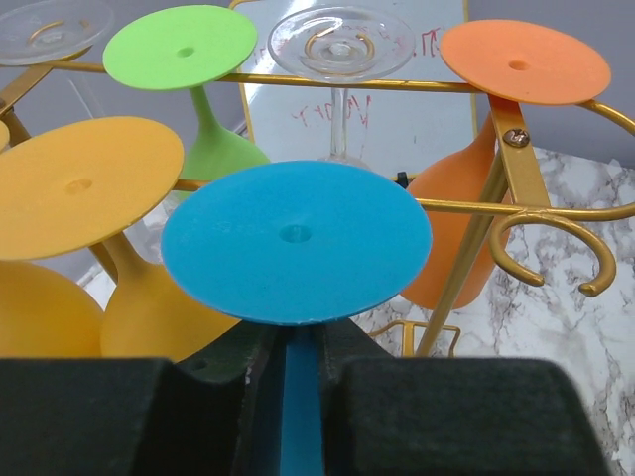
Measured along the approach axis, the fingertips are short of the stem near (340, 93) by 10.4cm.
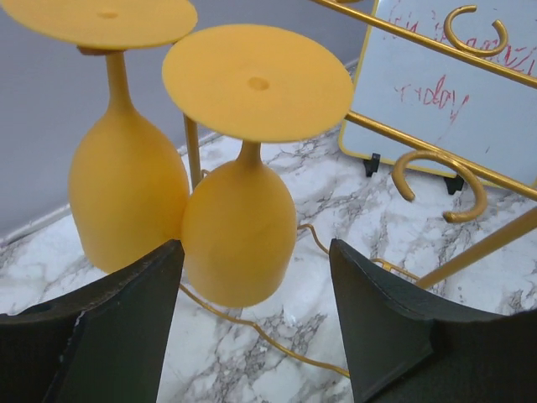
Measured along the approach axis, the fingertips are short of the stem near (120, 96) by 7.0cm.
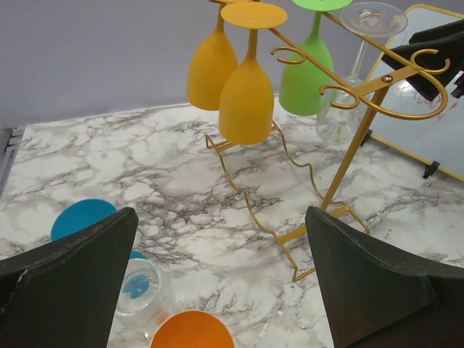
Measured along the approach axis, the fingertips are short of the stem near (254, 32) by 24.7cm.
